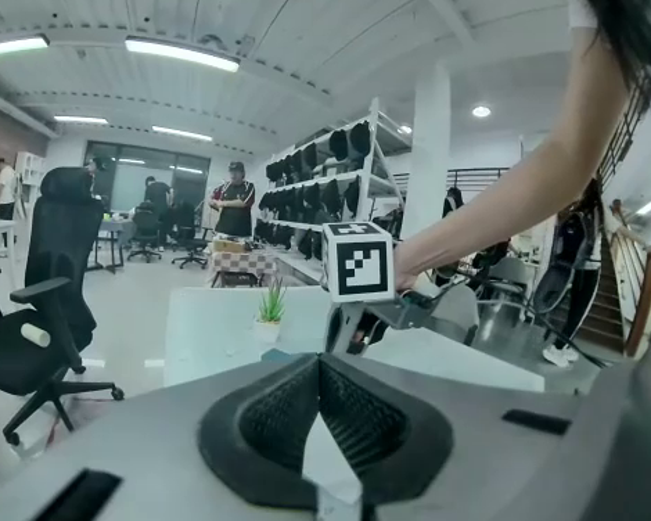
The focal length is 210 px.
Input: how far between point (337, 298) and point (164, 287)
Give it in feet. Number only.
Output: 9.8
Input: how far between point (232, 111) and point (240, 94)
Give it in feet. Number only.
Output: 2.1
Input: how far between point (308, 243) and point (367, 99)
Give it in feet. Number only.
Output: 7.6
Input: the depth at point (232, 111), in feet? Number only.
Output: 10.0
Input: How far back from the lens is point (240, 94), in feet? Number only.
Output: 8.3
